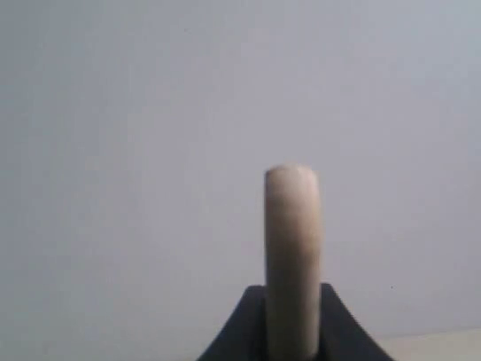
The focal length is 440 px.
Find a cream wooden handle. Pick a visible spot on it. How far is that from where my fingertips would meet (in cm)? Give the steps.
Where the fingertips would meet: pixel (287, 319), depth ≈ 12.0 cm
Cream wooden handle: pixel (292, 231), depth ≈ 8.1 cm
Forward = object depth - fingertip depth = 8.1 - 12.0 = -3.9 cm
Right of the fingertips ≈ 0.0 cm
Down from the fingertips ≈ -2.7 cm
Distance = √(forward² + right² + down²) = √((-3.9)² + 0.0² + (-2.7)²) = 4.7 cm
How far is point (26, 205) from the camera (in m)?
0.502
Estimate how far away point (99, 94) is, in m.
0.473
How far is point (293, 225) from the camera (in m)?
0.080
